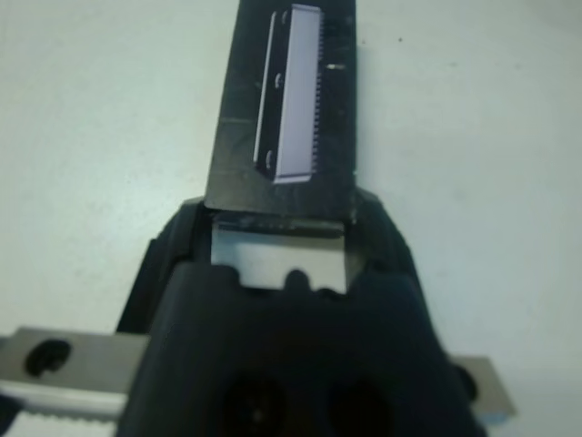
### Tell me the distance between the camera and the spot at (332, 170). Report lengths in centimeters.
That's 9.9cm.

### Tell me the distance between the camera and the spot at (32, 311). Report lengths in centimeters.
That's 11.2cm.

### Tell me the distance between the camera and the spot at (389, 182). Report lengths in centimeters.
That's 12.2cm.

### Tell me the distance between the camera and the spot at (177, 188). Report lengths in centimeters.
That's 12.7cm.

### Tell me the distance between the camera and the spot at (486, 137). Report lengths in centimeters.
That's 12.7cm.

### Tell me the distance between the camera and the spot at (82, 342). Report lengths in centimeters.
That's 5.6cm.

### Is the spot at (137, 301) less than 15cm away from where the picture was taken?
yes

